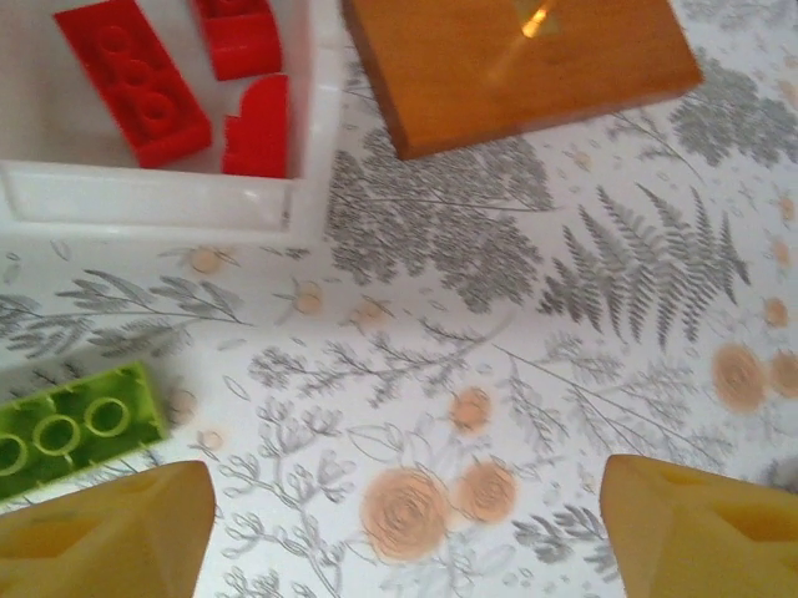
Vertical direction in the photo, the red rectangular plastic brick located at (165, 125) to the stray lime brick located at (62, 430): down.
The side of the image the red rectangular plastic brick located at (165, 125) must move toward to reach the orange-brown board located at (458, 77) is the right.
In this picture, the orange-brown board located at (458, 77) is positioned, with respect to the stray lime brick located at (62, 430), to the right.
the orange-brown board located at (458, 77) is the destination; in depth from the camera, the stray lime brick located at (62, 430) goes farther
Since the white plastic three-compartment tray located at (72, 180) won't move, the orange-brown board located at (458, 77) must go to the left in the image to meet it.
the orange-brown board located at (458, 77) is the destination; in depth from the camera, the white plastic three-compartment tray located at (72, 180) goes farther
